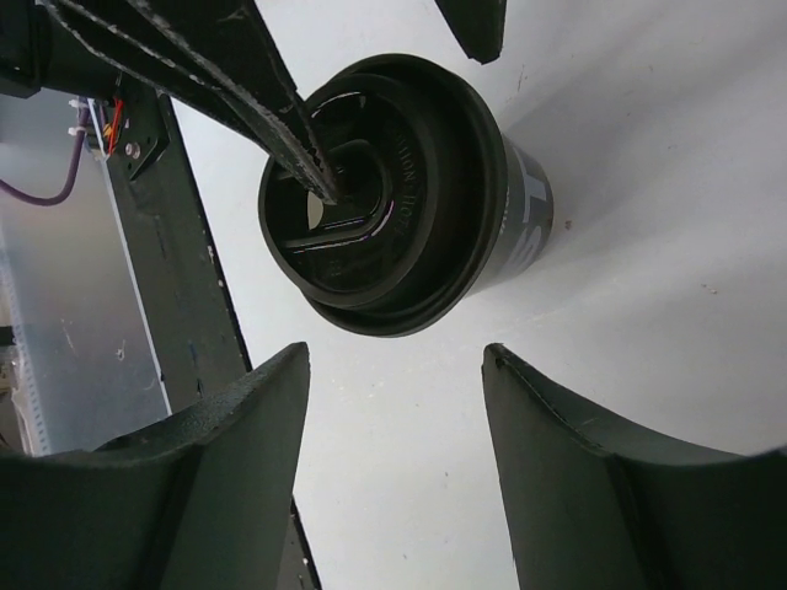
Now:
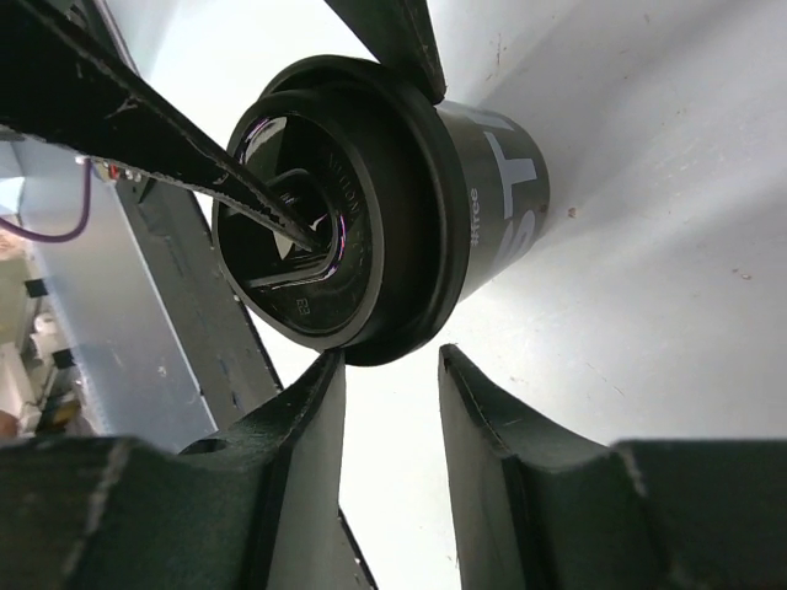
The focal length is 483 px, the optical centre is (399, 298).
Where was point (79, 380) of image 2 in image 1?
[15, 361]
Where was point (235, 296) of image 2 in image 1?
[220, 281]
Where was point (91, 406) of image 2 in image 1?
[24, 390]
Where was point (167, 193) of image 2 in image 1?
[164, 174]
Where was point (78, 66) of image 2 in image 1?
moved
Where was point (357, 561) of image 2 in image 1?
[304, 561]
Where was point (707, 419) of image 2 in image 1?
[669, 418]
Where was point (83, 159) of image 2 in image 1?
[77, 130]
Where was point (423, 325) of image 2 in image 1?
[451, 279]
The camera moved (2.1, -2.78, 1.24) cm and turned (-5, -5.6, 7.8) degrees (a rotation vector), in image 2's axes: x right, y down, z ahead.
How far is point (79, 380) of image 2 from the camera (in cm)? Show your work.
In image 1: (15, 361)
Lens distortion: small
With the camera's turn undone = (15, 361) rotated by (5, 5.6, -7.8) degrees = (98, 360)
Shift in y = 360 − 380 = -20 px
Pixels from centre = 360 − 298 = 62 px
Depth = (focal length × move down − pixels from centre × move ahead) / shift = (483 × (-2.78) − 62 × 1.24) / (-20) = (-1342.74 − 76.88) / (-20) = -1419.62 / (-20) = 71.0 cm
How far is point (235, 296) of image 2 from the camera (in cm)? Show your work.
In image 1: (220, 281)
Lens distortion: small
With the camera's turn undone = (220, 281) rotated by (5, 5.6, -7.8) degrees = (268, 261)
Shift in y = 261 − 296 = -35 px
Pixels from centre = 261 − 298 = -37 px
Depth = (focal length × move down − pixels from centre × move ahead) / shift = (483 × (-2.78) − (-37) × 1.24) / (-35) = (-1342.74 − (-45.88)) / (-35) = -1296.86 / (-35) = 37.1 cm
